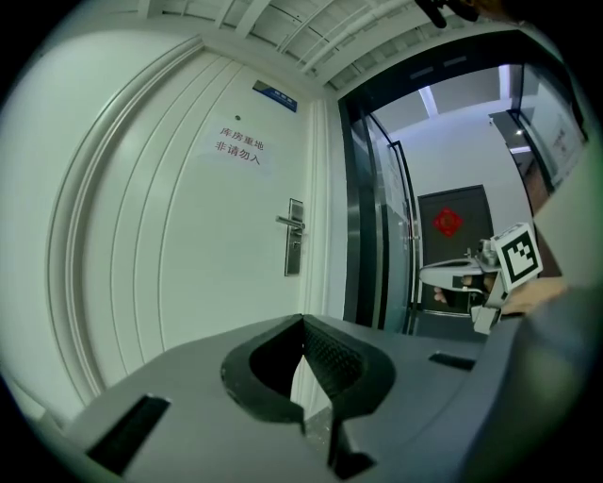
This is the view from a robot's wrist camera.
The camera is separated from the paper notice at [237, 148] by 486mm.
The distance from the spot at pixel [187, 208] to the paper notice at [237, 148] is 313mm.
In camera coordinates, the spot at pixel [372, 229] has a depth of 818mm.
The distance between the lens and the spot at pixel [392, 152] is 1308mm.
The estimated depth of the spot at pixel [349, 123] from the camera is 962mm.
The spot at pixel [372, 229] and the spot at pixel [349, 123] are 941mm apart.
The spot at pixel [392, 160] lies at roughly 1218mm from the camera.
